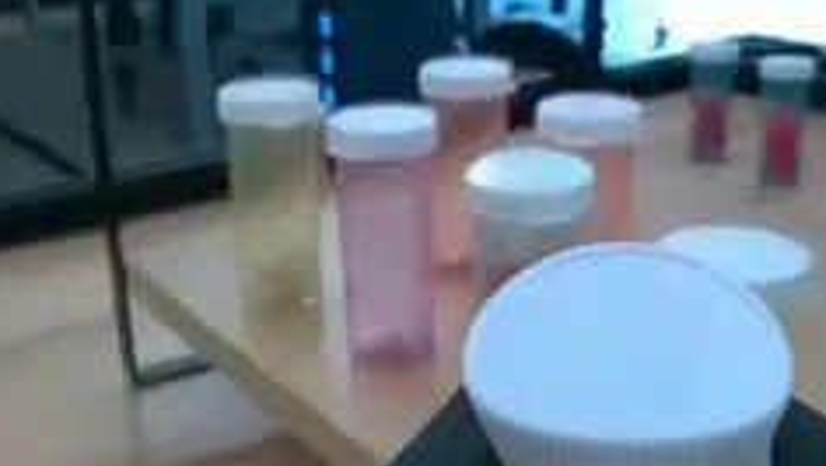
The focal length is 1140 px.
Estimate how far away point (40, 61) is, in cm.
388.6
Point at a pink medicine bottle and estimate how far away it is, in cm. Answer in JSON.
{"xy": [621, 352], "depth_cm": 8.9}
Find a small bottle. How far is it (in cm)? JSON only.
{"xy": [383, 134], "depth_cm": 26.6}
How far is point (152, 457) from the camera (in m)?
0.332
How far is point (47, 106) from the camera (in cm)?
337.2
